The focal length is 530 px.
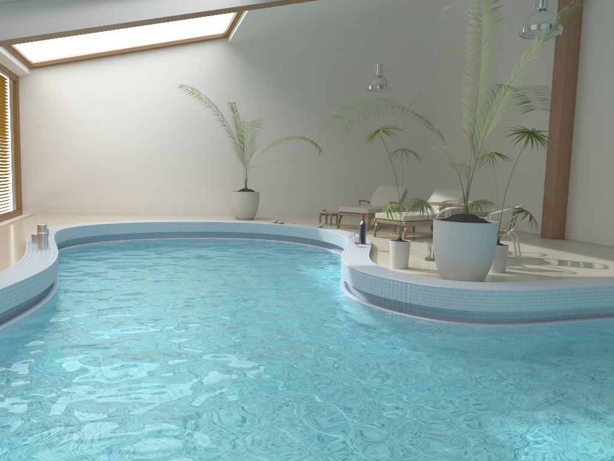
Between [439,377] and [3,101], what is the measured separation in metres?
11.2

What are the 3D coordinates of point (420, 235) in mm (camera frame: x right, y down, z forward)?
(2152, 85, 10069)

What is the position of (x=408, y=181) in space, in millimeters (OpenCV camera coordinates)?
(2762, -1328, 14452)

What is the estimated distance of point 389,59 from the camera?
13916mm

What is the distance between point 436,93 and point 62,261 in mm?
10623

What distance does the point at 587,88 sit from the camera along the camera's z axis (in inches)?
374

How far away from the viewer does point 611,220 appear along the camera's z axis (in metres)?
9.01

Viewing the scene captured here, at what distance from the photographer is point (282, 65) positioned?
13.1m

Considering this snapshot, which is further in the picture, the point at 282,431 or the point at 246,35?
the point at 246,35

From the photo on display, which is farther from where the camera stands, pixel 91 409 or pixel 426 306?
pixel 426 306

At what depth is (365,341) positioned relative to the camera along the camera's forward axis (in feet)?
14.1

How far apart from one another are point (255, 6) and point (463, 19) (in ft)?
23.7

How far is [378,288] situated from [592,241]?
592 cm

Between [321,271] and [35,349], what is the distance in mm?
4126

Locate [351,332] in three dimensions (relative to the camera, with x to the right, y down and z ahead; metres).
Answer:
(0.38, 0.87, 4.56)

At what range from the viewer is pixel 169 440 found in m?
2.64

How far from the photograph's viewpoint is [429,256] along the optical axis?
7.03 m

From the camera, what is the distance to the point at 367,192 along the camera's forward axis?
14.1 m

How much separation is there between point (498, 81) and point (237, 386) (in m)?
10.7

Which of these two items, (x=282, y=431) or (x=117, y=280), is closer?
(x=282, y=431)

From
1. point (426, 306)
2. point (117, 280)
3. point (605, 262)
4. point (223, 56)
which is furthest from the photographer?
point (223, 56)

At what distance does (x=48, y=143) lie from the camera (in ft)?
38.9

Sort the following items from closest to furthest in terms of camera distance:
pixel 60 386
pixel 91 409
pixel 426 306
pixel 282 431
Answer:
pixel 282 431, pixel 91 409, pixel 60 386, pixel 426 306
